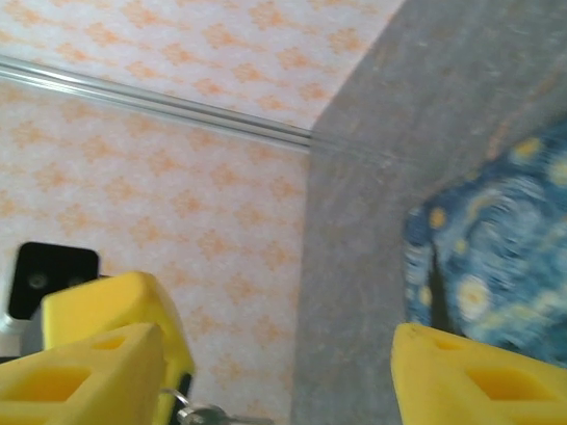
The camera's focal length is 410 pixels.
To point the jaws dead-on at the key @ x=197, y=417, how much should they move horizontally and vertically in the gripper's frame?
Move 3.2 centimeters to the left and 8.0 centimeters down.
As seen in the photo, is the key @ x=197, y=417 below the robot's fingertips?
Yes.
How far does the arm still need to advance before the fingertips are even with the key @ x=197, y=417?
3.7 centimeters along the approach axis.
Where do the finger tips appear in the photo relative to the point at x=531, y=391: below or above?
The finger tips appear above the point at x=531, y=391 in the photo.
